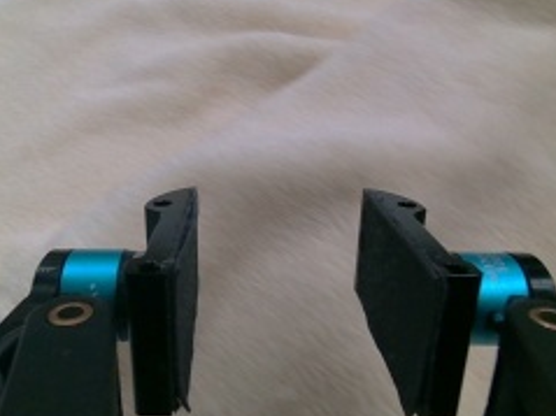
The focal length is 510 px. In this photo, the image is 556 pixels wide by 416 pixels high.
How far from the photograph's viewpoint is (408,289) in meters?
0.088

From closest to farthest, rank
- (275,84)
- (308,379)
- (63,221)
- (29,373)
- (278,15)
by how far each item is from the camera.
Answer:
(29,373), (308,379), (63,221), (275,84), (278,15)

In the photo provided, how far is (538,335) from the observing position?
70mm

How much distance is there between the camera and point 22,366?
0.057 m

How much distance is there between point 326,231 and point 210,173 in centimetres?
4.9

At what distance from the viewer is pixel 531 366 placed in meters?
0.066

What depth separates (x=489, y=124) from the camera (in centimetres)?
21.8

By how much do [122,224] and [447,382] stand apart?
135 mm

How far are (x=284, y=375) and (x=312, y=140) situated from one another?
3.54 inches

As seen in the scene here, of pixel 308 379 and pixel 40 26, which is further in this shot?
pixel 40 26

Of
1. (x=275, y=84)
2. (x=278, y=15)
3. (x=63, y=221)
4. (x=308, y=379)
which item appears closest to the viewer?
(x=308, y=379)

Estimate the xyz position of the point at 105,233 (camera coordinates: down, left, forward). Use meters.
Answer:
(0.010, 0.064, 0.183)

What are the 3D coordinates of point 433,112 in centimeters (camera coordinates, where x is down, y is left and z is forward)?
(-4.0, -6.5, 22.0)

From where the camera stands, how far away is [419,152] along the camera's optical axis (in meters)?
0.209

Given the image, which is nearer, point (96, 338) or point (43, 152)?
point (96, 338)

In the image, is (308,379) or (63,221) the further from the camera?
(63,221)

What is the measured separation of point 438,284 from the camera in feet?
0.254

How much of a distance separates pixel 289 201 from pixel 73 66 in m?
0.144

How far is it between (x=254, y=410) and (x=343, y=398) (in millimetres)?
29

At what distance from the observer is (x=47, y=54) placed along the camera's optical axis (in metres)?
0.256

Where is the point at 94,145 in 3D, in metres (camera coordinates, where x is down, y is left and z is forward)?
(-0.029, 0.084, 0.223)

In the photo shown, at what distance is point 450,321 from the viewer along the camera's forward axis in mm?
78

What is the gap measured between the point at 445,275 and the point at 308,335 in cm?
10.2
